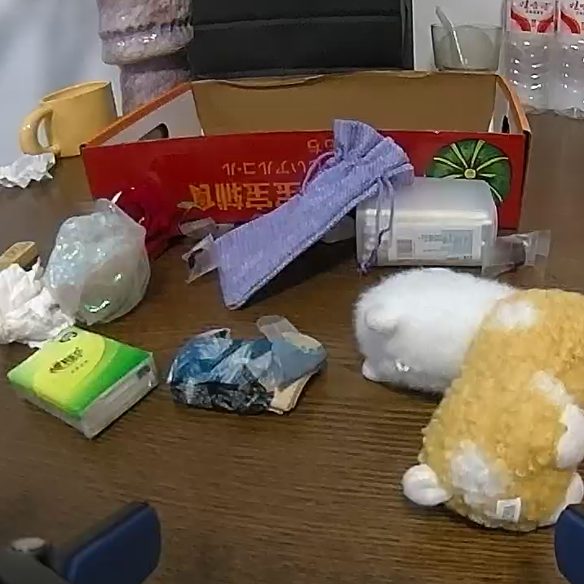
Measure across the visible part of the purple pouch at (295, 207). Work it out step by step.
Real span ≈ 13.7 cm
Edge pixels: (213, 268), (390, 139)
Apparent span = √((390 - 213)² + (268 - 139)²) = 219 px
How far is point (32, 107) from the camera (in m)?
0.853
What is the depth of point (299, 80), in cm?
57.1
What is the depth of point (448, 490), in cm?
20.0
